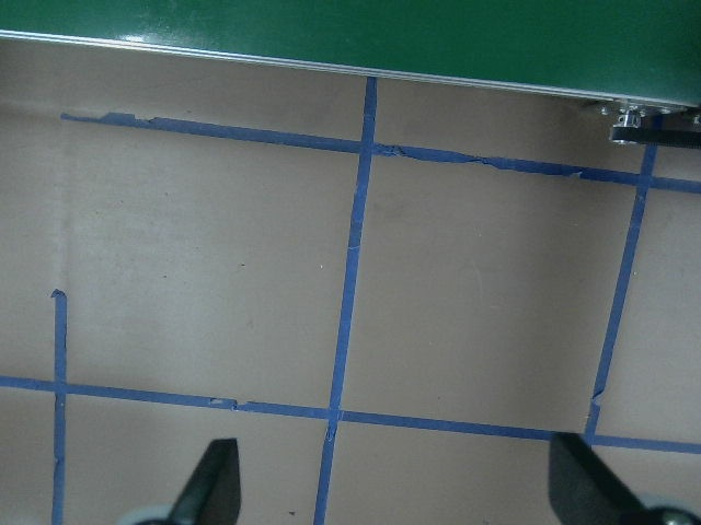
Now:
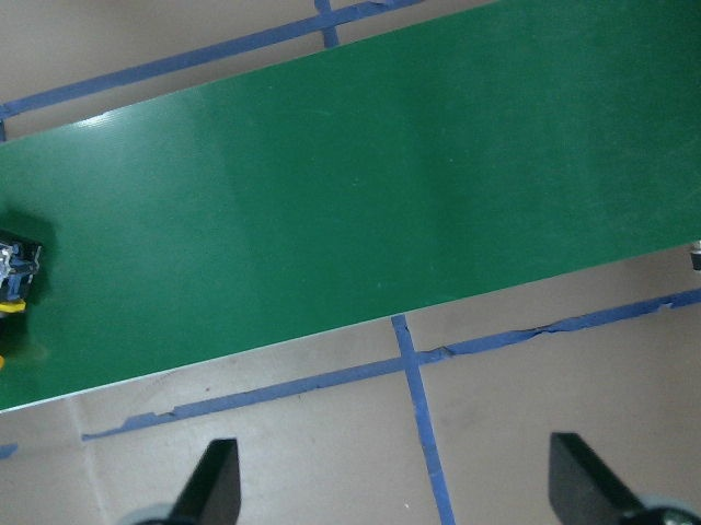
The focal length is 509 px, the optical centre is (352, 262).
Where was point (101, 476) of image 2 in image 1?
[67, 155]
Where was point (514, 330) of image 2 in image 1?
[457, 152]
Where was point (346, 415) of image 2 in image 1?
[299, 174]
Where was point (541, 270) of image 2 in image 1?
[501, 74]
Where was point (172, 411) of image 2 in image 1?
[151, 120]
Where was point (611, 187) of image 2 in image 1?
[575, 29]
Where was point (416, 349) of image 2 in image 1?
[375, 140]
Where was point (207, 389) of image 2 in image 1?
[188, 111]
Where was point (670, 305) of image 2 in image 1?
[580, 174]
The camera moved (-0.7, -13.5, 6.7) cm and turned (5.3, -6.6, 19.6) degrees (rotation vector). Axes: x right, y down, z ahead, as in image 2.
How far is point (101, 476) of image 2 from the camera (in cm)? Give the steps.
Same point in image 1: (67, 155)
Lens distortion: small
Without the rotation = (67, 155) rotated by (-5.3, 6.6, -19.6) degrees = (130, 292)
Disparity in y = 292 - 476 = -184 px
Pixels from centre = 292 - 262 = 30 px
Depth = (focal length · move down - pixels from centre · move ahead) / disparity = (509 · (-13.5) - 30 · 6.7) / (-184) = (-6871.5 - 201) / (-184) = -7072.5 / (-184) = 38.4 cm
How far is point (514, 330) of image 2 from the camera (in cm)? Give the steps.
Same point in image 1: (457, 152)
Lens distortion: small
Without the rotation = (457, 152) rotated by (-5.3, 6.6, -19.6) degrees = (480, 159)
Disparity in y = 159 - 330 = -171 px
Pixels from centre = 159 - 262 = -103 px
Depth = (focal length · move down - pixels from centre · move ahead) / disparity = (509 · (-13.5) - (-103) · 6.7) / (-171) = (-6871.5 - (-690.1)) / (-171) = -6181.4 / (-171) = 36.1 cm
